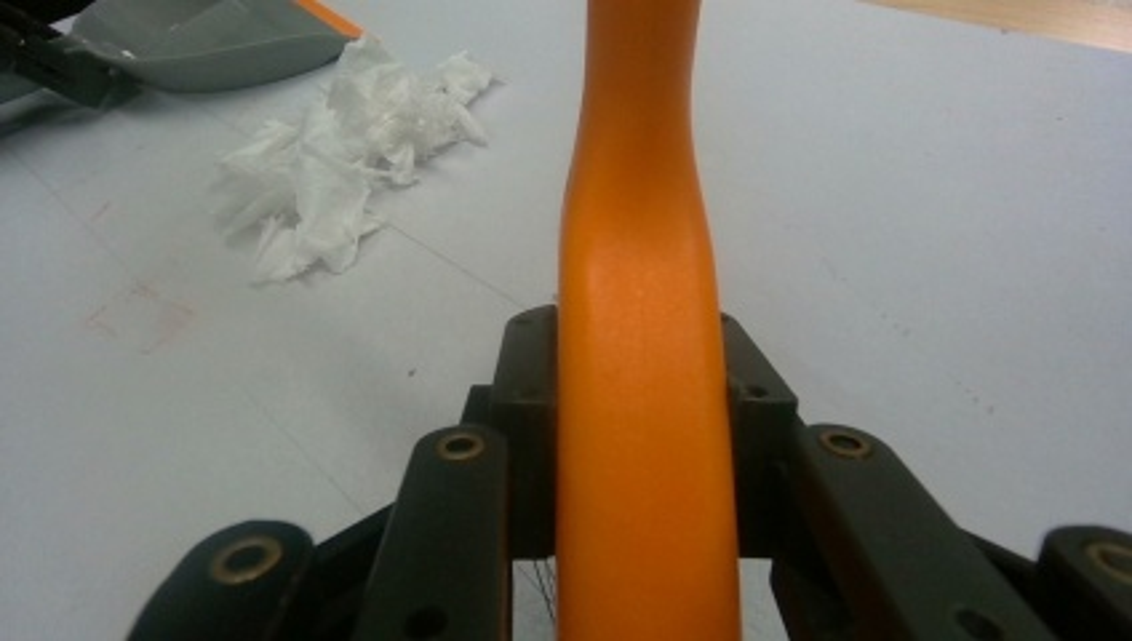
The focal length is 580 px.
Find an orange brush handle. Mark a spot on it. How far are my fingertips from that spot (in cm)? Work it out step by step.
Where the fingertips would meet: pixel (611, 353), depth ≈ 11.2 cm
Orange brush handle: pixel (647, 492), depth ≈ 7.0 cm
Forward = object depth - fingertip depth = 7.0 - 11.2 = -4.2 cm
Right of the fingertips ≈ 0.1 cm
Down from the fingertips ≈ 1.4 cm
Distance = √(forward² + right² + down²) = √((-4.2)² + 0.1² + 1.4²) = 4.4 cm
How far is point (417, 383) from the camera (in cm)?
21.3
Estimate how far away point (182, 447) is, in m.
0.20
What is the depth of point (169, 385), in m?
0.22
